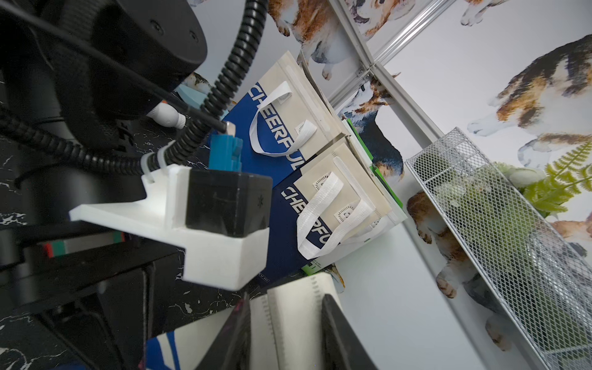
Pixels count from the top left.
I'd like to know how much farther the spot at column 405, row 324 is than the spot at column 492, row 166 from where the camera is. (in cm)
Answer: about 12.3 cm
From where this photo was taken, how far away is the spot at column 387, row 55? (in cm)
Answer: about 66.4 cm
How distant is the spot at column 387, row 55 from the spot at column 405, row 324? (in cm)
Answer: about 71.8 cm
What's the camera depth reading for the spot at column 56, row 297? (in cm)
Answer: about 8.6 cm
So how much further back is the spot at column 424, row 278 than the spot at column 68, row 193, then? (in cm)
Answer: about 36.6 cm
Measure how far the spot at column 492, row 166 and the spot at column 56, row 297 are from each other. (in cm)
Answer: about 52.0 cm
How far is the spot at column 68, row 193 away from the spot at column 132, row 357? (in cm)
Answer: about 8.6 cm
